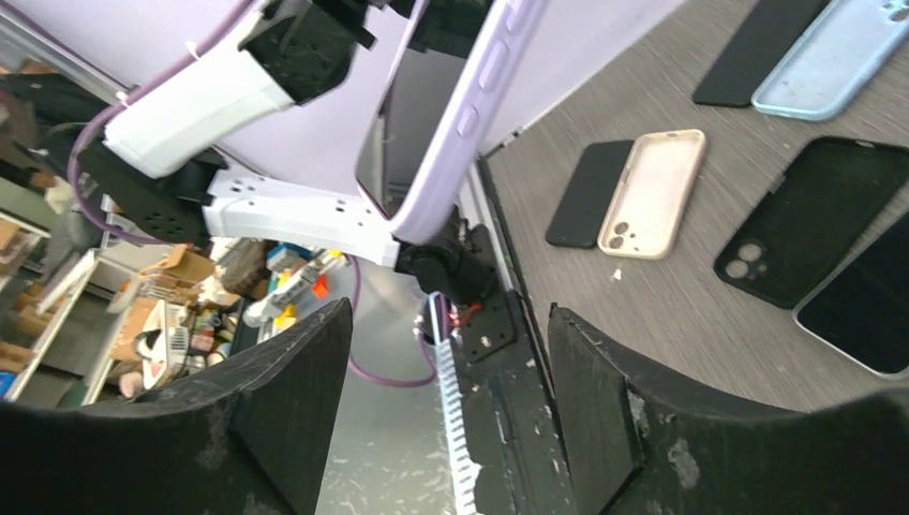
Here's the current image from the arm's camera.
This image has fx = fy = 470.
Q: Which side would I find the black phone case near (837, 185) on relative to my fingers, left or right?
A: Right
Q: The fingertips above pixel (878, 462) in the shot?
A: Yes
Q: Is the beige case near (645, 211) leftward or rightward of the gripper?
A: Right
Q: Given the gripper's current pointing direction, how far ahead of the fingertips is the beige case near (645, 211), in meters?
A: 0.262 m
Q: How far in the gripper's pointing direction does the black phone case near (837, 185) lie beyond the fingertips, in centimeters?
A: 20.0 cm
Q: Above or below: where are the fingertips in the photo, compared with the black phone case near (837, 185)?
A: Below
